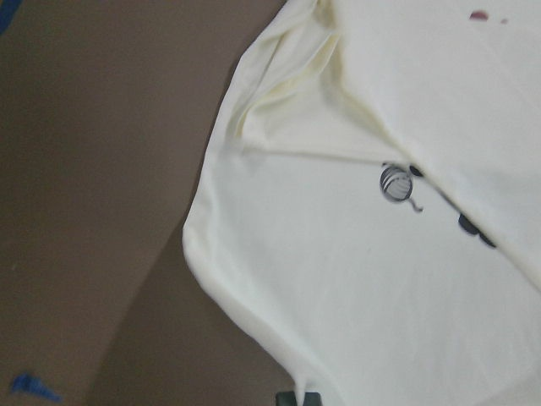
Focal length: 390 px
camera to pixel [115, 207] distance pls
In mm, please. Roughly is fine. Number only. 280
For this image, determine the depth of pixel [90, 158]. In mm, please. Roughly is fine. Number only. 279
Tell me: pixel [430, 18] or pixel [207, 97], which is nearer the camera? pixel [207, 97]
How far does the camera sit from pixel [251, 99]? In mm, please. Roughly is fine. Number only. 312
